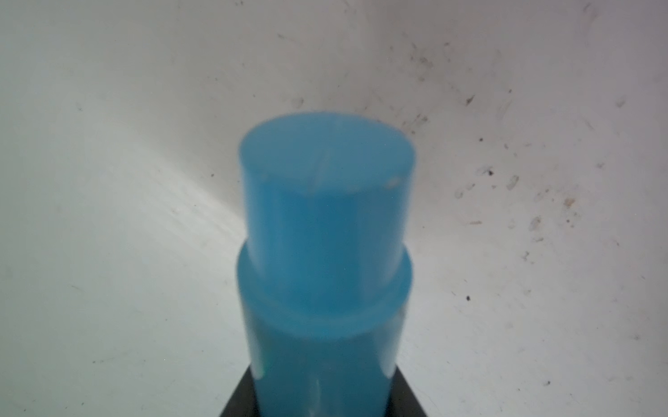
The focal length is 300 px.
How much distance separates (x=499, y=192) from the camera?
121 mm

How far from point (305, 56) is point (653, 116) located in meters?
0.130

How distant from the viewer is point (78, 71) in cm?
9.2

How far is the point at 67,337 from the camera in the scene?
12.8 cm

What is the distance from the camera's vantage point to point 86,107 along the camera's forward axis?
0.313ft

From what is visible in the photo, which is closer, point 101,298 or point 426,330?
point 101,298

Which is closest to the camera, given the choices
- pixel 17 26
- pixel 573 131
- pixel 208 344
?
pixel 17 26

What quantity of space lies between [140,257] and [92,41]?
0.072 m

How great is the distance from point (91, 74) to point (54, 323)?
10.0 centimetres

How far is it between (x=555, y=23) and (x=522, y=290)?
100 millimetres

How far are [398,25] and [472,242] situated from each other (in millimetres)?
84

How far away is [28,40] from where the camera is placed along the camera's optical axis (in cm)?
8.7

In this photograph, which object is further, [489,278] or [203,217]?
[489,278]

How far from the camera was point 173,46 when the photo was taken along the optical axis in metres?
0.092

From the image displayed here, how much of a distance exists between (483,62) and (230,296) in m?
0.127

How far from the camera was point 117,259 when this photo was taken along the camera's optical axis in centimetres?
11.6

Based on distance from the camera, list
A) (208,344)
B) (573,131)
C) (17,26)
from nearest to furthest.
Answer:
(17,26) < (573,131) < (208,344)

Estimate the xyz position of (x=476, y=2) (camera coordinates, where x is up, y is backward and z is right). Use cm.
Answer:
(6.2, -9.6, 4.5)

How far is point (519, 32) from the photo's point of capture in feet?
0.329

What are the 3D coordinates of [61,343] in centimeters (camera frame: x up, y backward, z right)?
(-5.5, -12.8, -11.8)

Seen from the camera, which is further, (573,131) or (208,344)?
(208,344)

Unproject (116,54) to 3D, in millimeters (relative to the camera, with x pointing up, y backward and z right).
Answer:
(45, -91, -68)

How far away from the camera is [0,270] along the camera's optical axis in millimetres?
114
